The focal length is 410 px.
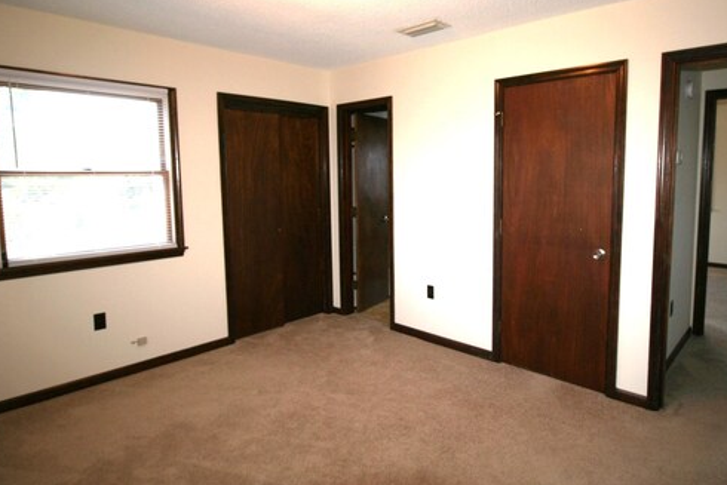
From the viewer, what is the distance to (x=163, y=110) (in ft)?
10.9

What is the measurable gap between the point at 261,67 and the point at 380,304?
2.75 meters

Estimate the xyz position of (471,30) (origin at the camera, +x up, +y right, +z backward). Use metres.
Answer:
(1.56, 0.80, -2.85)

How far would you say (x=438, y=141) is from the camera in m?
3.36

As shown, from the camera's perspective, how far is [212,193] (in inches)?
142

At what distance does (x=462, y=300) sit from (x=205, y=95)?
271cm

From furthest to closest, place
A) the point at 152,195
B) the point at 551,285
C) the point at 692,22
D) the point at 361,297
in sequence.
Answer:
1. the point at 361,297
2. the point at 152,195
3. the point at 551,285
4. the point at 692,22

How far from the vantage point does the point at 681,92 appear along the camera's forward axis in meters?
2.49

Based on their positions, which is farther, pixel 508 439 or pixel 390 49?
pixel 390 49

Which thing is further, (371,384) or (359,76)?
(359,76)

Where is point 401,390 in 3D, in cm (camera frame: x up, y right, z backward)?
(-101, 28, -289)

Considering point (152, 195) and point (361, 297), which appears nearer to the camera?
point (152, 195)

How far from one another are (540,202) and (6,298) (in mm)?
3516

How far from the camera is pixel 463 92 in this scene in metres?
3.13

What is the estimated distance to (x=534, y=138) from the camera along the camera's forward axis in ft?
9.03

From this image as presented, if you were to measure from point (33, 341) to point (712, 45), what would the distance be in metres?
4.48

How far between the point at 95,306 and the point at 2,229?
727mm

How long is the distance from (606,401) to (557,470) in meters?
0.82

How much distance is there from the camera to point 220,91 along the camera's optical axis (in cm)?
354

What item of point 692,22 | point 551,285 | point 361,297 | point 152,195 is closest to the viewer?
point 692,22

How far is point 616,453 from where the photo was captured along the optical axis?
6.94ft

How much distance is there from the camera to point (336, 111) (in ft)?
13.9

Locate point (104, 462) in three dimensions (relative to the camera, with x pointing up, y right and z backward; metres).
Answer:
(-1.12, -1.30, -2.37)
